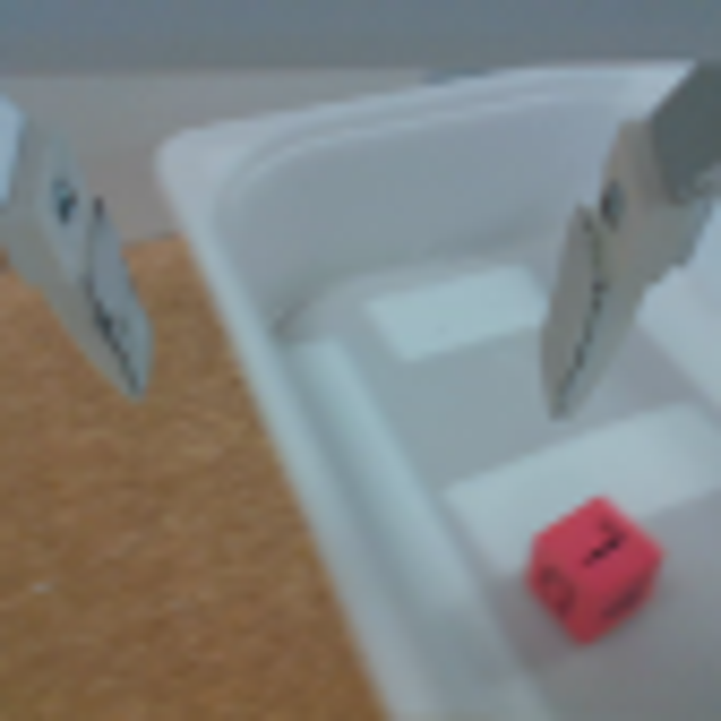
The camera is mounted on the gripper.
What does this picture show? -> Two gripper fingers are held above a white plastic tub with a small red cube with dark markings in it, next to a brown surface.
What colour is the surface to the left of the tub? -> It is brown.
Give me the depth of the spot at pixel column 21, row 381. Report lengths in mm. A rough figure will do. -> 454 mm
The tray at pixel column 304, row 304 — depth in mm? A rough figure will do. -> 503 mm
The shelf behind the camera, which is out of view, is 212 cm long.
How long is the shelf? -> The shelf is 212 cm long.
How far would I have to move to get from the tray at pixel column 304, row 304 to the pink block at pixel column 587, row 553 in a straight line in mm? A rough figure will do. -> 220 mm
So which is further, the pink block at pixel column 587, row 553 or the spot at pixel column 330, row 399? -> the spot at pixel column 330, row 399
